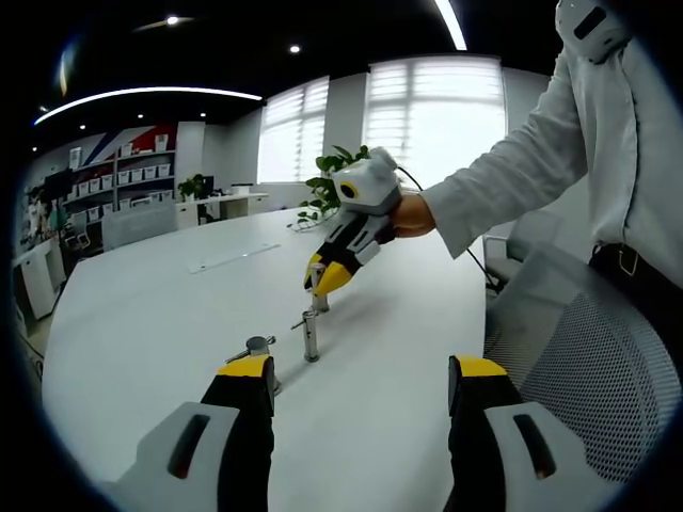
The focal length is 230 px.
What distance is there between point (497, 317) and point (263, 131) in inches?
182.17

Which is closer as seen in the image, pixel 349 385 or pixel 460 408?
pixel 460 408

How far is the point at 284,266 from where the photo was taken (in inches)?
19.70

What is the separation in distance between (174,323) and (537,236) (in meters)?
2.068

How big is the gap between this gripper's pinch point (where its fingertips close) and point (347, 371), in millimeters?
129

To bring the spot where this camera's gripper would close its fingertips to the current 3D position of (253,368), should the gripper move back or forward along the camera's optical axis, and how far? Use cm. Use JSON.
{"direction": "back", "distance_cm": 2.8}

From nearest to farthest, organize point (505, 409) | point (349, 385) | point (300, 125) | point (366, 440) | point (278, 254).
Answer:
point (505, 409), point (366, 440), point (349, 385), point (278, 254), point (300, 125)

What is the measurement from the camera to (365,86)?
7.583ft

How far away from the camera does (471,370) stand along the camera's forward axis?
0.283ft

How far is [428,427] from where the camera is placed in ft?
0.512

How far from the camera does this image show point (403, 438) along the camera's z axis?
0.146m

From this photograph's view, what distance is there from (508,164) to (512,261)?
1.646 m

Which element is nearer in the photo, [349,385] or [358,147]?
[349,385]

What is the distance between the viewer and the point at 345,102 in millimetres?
2524

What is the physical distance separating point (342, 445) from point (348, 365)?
0.103 metres

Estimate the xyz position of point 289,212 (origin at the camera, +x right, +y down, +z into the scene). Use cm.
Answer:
(-41.5, -28.2, 129.8)

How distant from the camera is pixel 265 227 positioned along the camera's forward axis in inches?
34.52

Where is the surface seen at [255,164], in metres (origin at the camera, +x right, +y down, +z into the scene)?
(-2.003, -1.845, 3.785)

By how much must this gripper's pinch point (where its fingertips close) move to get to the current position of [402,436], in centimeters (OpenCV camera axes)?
(3.5, 9.6, 3.3)

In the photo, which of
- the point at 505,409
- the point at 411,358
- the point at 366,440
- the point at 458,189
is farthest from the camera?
the point at 458,189

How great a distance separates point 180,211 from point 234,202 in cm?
110.0

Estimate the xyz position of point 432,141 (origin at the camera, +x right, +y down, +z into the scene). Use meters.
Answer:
(0.821, -1.306, 2.149)

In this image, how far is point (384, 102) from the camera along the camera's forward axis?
90.18 inches

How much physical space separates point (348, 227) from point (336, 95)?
3.221 m

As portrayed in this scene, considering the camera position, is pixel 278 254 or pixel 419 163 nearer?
pixel 278 254

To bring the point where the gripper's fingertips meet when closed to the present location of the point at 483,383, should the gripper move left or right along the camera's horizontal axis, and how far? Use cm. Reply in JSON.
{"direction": "right", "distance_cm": 5.0}

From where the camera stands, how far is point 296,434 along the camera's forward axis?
14.4cm
